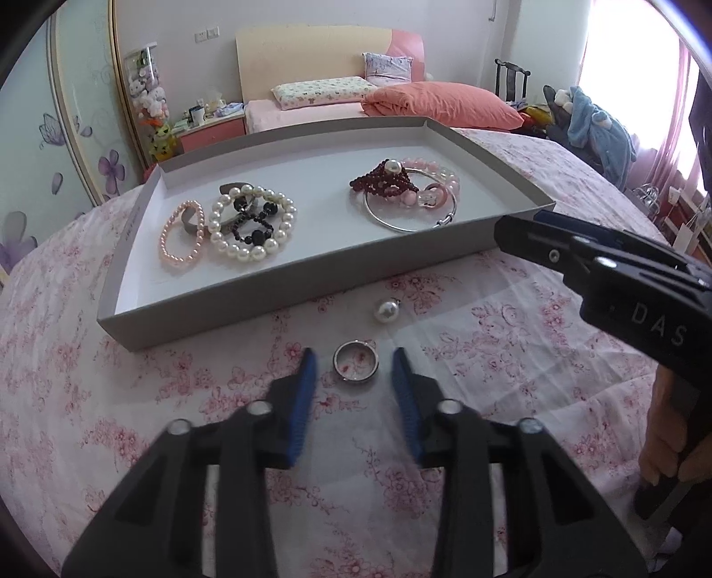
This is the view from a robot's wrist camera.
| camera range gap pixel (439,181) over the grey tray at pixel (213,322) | 10.4 cm |
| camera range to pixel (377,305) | 14.9 cm |
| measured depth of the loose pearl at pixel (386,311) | 13.8 cm |
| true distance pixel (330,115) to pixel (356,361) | 147.1 cm |
